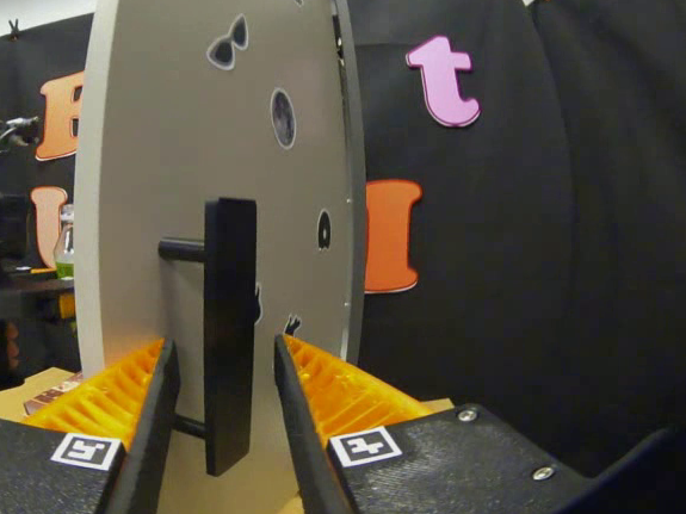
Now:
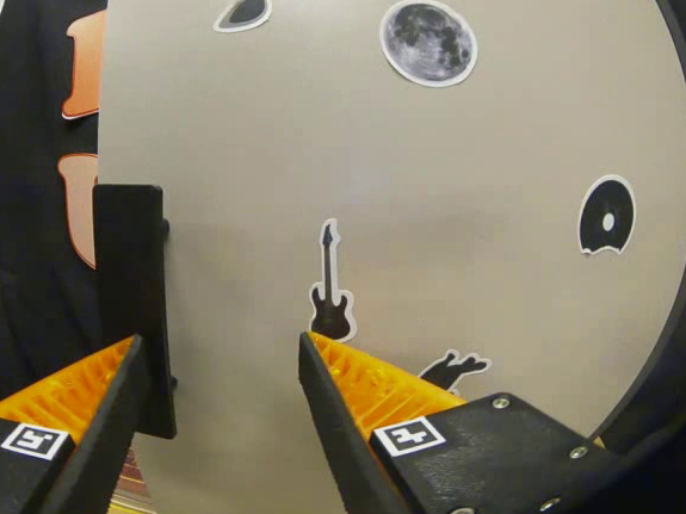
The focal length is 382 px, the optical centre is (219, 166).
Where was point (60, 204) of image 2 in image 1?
[32, 228]
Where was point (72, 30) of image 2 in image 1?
[44, 89]
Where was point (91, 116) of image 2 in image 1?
[62, 158]
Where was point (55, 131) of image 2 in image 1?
[29, 169]
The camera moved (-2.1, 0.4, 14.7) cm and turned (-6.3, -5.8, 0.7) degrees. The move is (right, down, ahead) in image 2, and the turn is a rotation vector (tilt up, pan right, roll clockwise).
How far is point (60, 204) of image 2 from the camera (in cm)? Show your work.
Match in image 1: (32, 228)
Lens distortion: too large to triangulate
Depth: about 69.4 cm
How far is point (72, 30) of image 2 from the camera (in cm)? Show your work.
Match in image 1: (44, 89)
Lens distortion: too large to triangulate
Depth: about 73.0 cm
